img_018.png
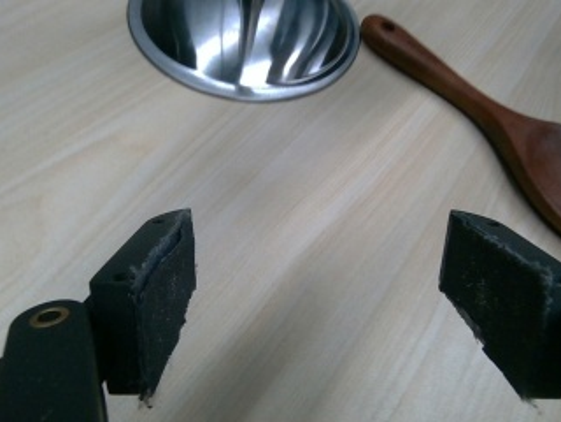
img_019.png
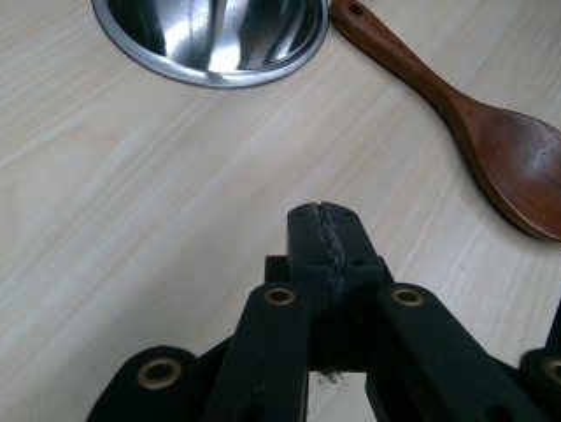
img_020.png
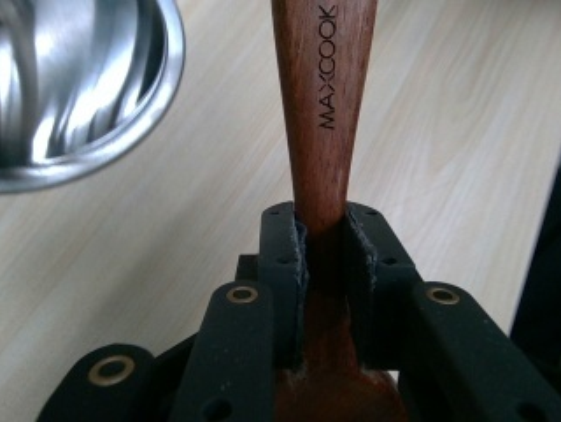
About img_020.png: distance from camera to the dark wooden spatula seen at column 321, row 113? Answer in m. 0.082
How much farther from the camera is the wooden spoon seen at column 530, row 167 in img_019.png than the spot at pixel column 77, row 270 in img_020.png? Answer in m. 0.070
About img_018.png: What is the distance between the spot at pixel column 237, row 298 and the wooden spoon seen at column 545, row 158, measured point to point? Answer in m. 0.183
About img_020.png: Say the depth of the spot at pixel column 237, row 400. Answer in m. 0.048
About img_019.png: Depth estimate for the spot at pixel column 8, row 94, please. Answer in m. 0.195
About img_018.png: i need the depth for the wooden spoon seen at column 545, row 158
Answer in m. 0.207
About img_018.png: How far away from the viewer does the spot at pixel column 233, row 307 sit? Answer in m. 0.161
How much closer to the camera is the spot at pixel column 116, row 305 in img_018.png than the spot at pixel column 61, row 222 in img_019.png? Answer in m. 0.108
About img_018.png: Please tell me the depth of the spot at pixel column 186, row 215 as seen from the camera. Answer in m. 0.095
